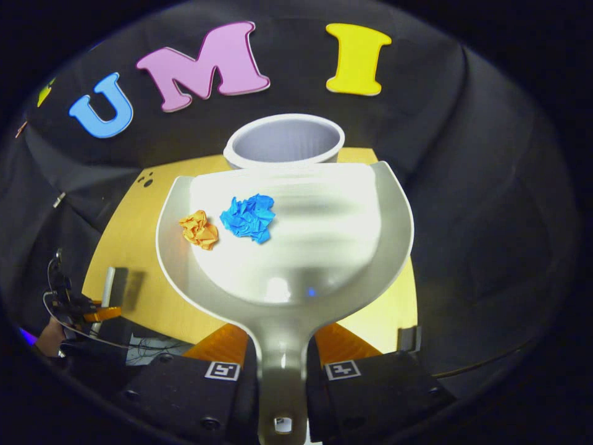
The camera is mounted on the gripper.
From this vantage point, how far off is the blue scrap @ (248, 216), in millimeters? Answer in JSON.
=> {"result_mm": 167}
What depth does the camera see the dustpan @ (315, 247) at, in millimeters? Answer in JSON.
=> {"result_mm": 164}
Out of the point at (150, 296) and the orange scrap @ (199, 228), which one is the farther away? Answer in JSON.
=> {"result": "point at (150, 296)"}
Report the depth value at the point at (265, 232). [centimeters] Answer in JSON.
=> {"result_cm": 16.6}
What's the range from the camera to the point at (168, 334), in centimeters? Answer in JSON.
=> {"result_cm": 23.7}
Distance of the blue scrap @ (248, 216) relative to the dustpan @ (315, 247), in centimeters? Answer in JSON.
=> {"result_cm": 6.6}
